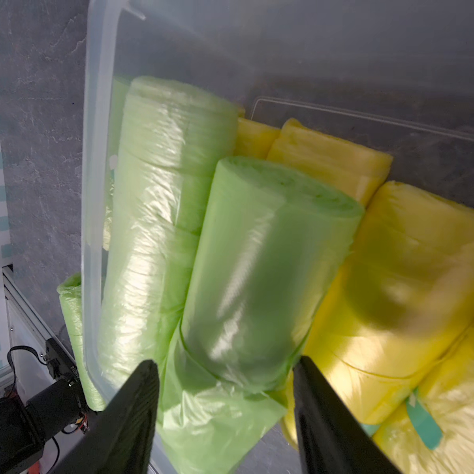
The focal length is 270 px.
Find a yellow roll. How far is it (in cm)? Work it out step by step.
Pixel: (335, 160)
Edges: (280, 134), (382, 183)
Span in the image = √((382 - 280)² + (183 - 134)²) = 113 px
Actual span ≈ 4.6 cm
Depth = focal length × actual span / span in the image = 270 × 4.6 / 113 = 11.0 cm
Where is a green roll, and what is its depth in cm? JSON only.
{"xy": [179, 122], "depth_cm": 9.5}
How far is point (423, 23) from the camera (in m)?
0.118
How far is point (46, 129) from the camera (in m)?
0.334
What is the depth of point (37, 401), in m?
0.380
